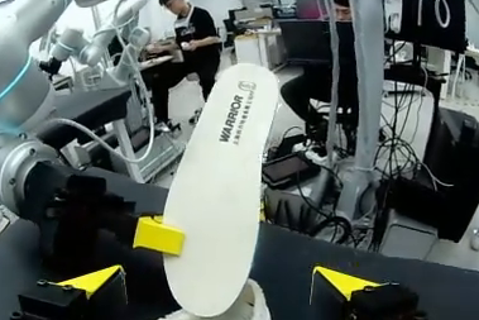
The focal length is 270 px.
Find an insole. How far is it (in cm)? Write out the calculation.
Location: (212, 199)
Edges: (172, 182), (259, 195)
Span in pixels = sqrt((259 - 172)^2 + (195 - 182)^2) = 88 px
Actual span ≈ 7.5 cm
Distance = focal length * actual span / span in pixels = 270 * 7.5 / 88 = 23.0 cm
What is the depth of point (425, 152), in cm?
115.8
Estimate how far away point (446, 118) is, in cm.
95.1
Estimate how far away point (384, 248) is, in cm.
92.1
